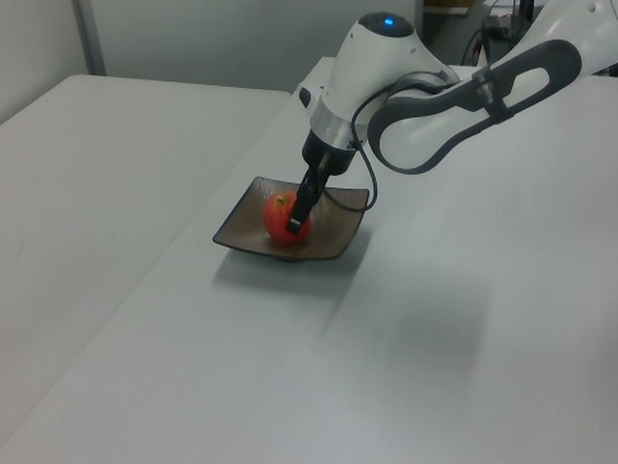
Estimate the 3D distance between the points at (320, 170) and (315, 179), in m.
0.020
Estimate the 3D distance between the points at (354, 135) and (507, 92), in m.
0.239
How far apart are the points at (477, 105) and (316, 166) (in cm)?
28.2
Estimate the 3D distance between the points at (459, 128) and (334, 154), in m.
0.221
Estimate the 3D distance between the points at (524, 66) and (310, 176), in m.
0.360
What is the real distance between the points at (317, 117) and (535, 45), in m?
0.315
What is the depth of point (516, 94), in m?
0.889
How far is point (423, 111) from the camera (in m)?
0.927
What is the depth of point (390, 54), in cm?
97.7
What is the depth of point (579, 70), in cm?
87.5
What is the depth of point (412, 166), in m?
0.963
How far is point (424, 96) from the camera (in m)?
0.946
